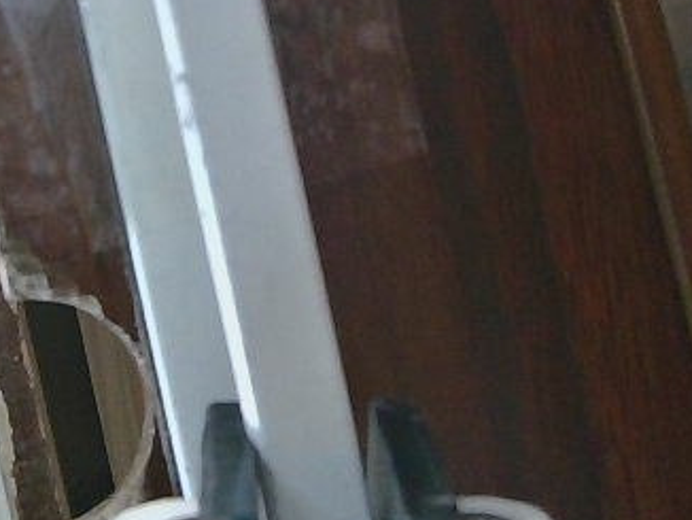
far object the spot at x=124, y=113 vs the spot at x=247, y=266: the spot at x=124, y=113
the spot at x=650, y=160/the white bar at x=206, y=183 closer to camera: the white bar at x=206, y=183
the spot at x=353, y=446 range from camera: 13.9 cm
